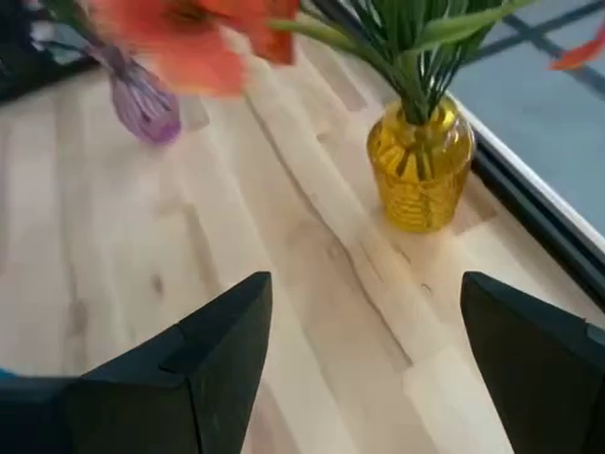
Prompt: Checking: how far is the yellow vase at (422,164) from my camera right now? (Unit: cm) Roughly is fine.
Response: 25 cm

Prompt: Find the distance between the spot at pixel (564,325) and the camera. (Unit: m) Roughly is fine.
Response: 0.07 m

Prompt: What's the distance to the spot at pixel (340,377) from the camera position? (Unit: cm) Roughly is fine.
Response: 27 cm

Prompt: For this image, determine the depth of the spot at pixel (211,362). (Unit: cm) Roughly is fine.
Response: 7 cm

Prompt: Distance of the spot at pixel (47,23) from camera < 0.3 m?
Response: no

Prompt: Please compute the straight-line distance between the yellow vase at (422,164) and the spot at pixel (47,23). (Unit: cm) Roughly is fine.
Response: 53 cm

